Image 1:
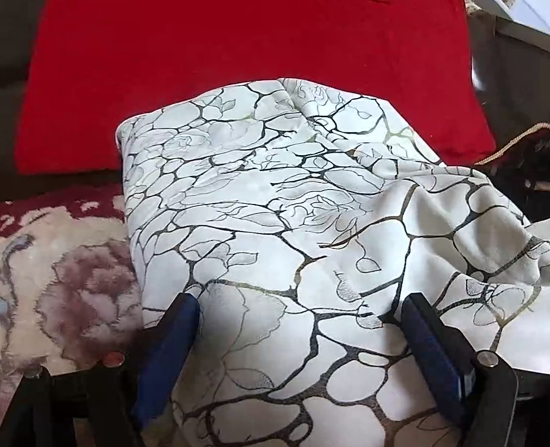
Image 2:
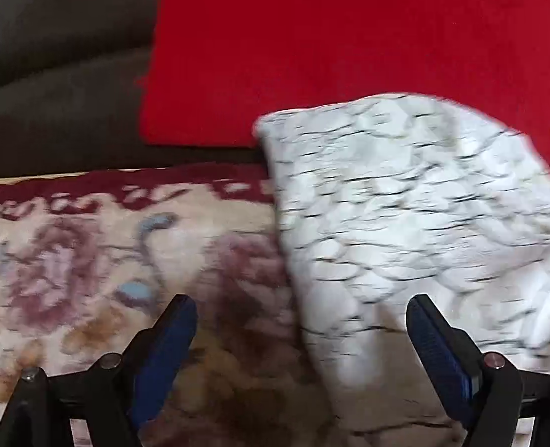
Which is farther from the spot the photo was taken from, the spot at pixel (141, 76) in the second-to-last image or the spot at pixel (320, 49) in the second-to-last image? The spot at pixel (320, 49) in the second-to-last image.
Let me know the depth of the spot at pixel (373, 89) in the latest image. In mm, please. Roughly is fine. About 423 mm.
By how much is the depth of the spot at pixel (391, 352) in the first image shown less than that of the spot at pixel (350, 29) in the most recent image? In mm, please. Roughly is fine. 317 mm.
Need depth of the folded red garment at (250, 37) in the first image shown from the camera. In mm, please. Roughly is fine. About 424 mm.
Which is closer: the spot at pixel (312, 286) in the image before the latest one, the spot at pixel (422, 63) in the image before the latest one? The spot at pixel (312, 286) in the image before the latest one.
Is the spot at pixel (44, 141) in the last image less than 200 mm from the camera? No.
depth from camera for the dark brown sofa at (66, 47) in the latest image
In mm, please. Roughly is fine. About 406 mm.
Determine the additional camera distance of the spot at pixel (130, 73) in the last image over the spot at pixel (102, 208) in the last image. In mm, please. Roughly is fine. About 123 mm.
